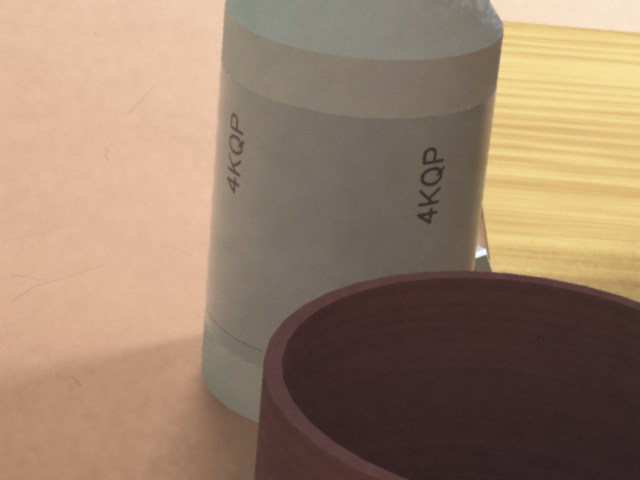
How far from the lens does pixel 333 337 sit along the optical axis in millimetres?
353

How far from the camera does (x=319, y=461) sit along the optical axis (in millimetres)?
303

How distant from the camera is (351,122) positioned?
1.411ft

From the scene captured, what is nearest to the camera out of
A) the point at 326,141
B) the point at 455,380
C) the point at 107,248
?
the point at 455,380

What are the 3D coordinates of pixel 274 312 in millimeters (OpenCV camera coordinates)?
(-11, 17, 454)

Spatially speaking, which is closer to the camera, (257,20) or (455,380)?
(455,380)

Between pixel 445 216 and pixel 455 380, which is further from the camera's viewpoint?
pixel 445 216

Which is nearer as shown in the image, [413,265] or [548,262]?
[413,265]

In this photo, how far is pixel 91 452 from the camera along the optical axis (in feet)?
1.470

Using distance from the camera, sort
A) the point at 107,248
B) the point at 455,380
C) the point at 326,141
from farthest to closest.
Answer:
the point at 107,248 → the point at 326,141 → the point at 455,380

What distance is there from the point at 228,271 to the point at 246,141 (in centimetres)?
3.5

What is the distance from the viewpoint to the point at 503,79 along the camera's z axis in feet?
2.317

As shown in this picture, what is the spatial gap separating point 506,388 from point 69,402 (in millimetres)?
136

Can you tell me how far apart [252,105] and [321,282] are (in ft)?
0.143

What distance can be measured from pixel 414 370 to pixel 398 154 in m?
0.079

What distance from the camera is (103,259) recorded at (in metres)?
0.543

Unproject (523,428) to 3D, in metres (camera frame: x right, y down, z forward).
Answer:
(0.039, 0.036, 0.376)

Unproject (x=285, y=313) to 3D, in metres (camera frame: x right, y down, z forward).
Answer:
(-0.008, 0.017, 0.452)

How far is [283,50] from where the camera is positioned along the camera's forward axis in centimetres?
42.9

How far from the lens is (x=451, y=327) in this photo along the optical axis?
1.204 ft

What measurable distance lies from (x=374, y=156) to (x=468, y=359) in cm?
7.7

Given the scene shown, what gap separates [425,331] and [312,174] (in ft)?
0.264

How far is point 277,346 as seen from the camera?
331mm
